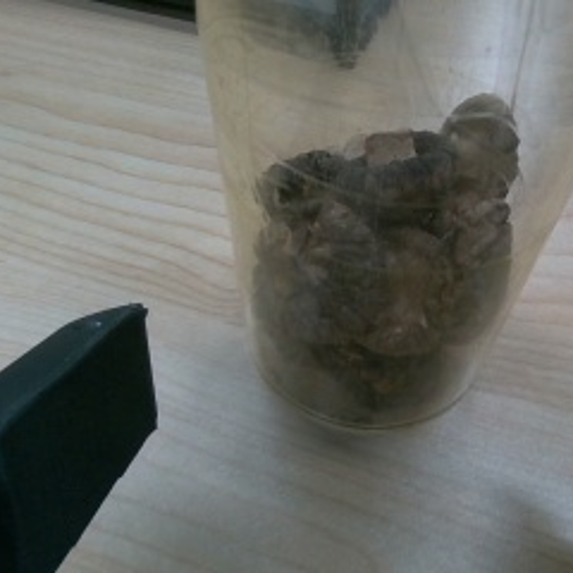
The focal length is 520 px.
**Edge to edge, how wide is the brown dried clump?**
Close to 0.052 metres.

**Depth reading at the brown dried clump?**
About 0.087 metres from the camera.

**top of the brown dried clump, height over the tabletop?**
It reaches 0.076 metres.

